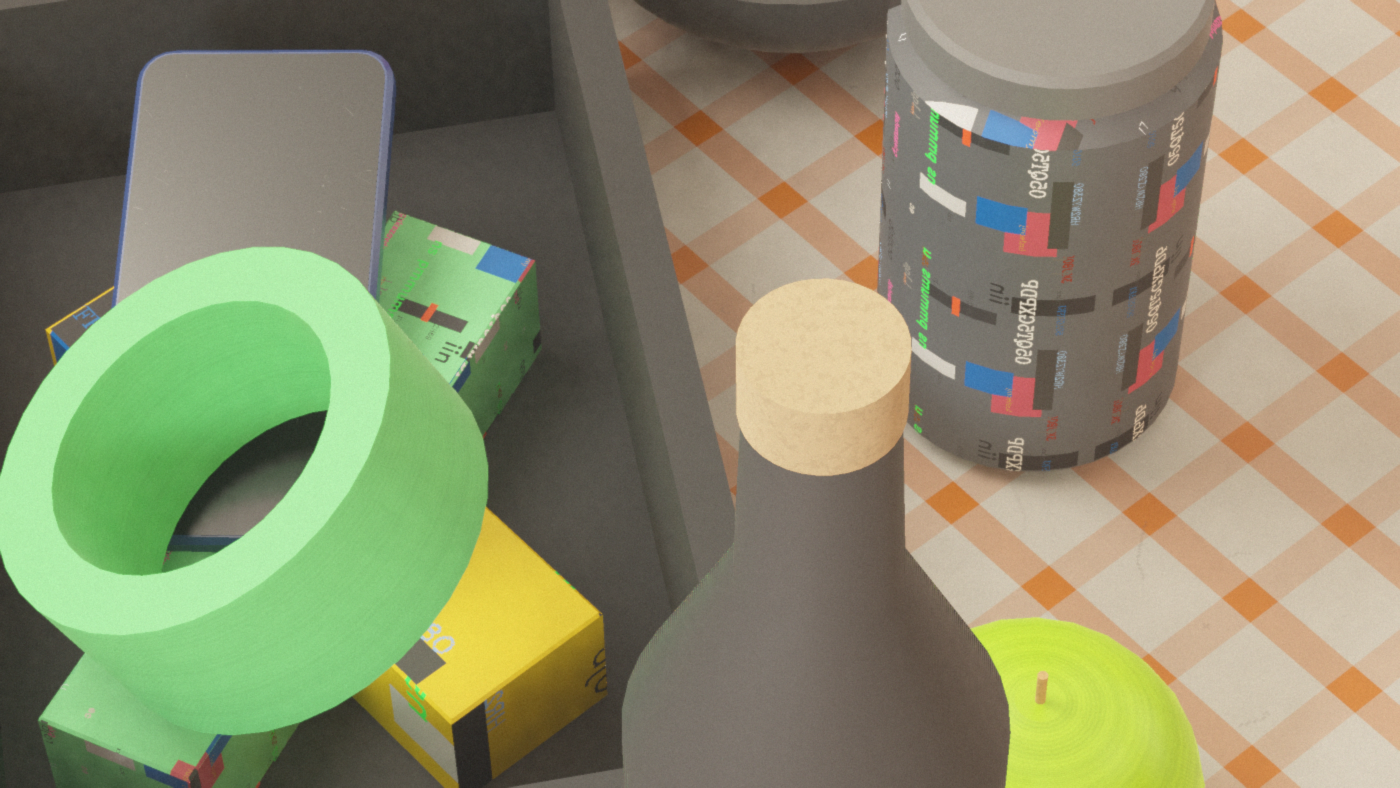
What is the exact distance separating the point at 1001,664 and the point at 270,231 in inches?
9.08

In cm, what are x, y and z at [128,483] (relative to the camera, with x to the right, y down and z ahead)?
(-14.0, 2.2, 89.4)

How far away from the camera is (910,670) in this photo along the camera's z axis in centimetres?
67.5

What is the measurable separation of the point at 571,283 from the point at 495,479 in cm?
7.2

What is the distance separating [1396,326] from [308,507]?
344mm

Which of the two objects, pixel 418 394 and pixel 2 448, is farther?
pixel 2 448

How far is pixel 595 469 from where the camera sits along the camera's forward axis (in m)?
0.984

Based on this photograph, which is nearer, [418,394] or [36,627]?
[418,394]

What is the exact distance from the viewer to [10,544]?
860 mm

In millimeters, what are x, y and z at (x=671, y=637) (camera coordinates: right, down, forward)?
(-5, 47, 698)

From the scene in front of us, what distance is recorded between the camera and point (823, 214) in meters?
1.045

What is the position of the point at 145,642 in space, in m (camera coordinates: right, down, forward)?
(-0.126, 0.056, 0.829)

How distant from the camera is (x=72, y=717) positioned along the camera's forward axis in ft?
2.918

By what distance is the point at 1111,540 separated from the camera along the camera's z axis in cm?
97.1

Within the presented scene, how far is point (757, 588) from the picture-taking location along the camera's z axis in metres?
0.661

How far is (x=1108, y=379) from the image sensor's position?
954 mm

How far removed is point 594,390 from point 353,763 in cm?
13.4

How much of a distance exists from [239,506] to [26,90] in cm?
16.9

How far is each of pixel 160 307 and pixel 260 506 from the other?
0.063 meters

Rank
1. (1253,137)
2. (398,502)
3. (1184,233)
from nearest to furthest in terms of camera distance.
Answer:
1. (398,502)
2. (1184,233)
3. (1253,137)

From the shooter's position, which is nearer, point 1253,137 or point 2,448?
point 2,448

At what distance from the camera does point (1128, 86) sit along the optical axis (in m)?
0.871

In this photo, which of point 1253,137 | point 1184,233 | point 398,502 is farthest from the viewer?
point 1253,137
